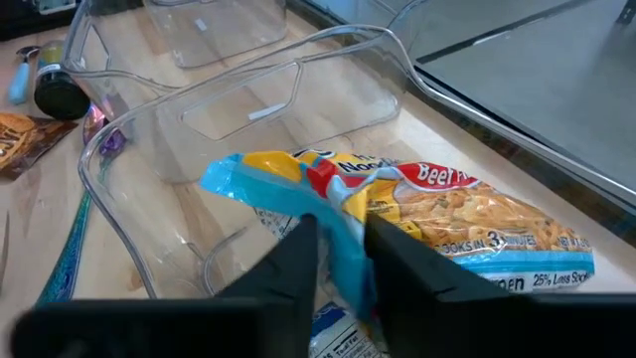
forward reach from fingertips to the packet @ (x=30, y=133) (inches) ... 8.3
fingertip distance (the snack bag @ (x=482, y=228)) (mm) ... 45
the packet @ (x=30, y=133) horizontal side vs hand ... left
